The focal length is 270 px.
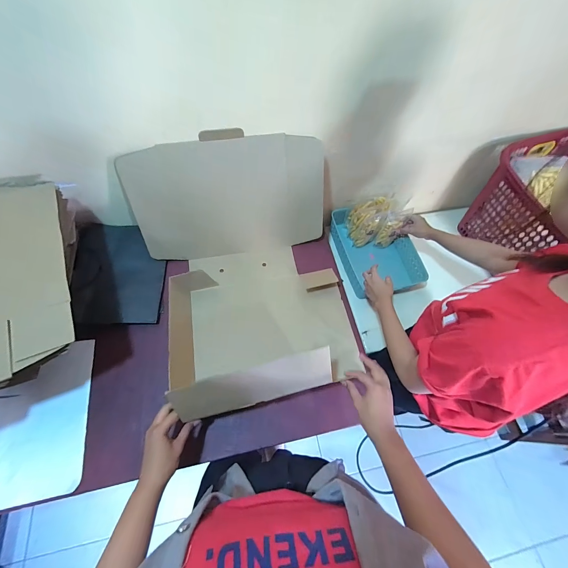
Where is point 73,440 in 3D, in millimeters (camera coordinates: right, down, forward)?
(-448, 332, 582)

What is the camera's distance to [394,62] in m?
0.639

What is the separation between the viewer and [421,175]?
92.6 centimetres

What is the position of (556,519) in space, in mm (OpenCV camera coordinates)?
(1218, 1053, 1224)

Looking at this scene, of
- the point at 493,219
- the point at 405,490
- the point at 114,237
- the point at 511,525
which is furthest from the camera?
the point at 511,525

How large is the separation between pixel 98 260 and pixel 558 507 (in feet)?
7.003

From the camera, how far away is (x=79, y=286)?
2.231ft

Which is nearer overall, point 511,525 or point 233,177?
point 233,177

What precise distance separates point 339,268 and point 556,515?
5.039ft

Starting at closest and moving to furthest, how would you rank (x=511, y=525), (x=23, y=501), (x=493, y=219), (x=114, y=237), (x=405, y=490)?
(x=405, y=490)
(x=23, y=501)
(x=114, y=237)
(x=493, y=219)
(x=511, y=525)

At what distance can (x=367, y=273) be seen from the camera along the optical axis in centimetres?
77.4

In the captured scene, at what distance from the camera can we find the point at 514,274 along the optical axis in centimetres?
48.4

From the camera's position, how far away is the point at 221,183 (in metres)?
0.726

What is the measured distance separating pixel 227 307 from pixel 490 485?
152.3 centimetres

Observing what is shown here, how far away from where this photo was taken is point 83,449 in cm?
57.9

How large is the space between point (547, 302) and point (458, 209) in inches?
30.75

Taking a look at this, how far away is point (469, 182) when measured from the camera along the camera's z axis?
95.1cm

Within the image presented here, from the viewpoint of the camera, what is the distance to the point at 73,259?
2.389 ft

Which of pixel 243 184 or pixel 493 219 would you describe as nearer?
pixel 243 184

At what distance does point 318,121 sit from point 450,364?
0.680m

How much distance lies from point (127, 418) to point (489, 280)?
805 millimetres

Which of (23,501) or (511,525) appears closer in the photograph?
(23,501)

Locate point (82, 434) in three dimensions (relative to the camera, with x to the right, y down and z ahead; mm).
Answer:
(-436, 325, 591)
